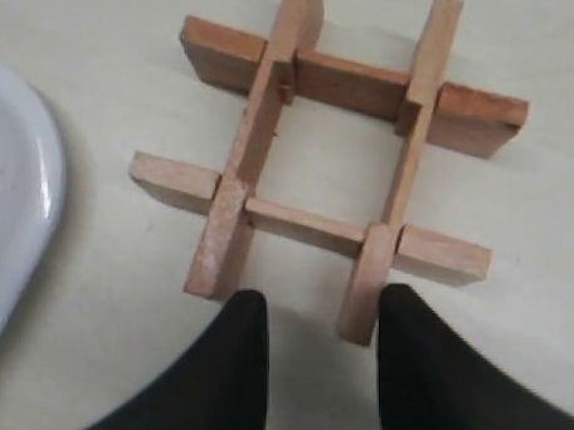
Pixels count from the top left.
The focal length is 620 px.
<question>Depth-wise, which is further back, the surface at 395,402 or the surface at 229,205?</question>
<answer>the surface at 229,205</answer>
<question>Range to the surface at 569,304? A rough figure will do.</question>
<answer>approx. 0.15 metres</answer>
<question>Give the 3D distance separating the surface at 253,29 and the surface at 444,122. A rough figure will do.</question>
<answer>approx. 0.06 metres</answer>
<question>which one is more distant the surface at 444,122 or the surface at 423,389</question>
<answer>the surface at 444,122</answer>
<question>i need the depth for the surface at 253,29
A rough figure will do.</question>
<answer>approx. 0.16 metres</answer>
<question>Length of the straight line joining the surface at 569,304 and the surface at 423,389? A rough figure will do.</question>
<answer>approx. 0.08 metres</answer>
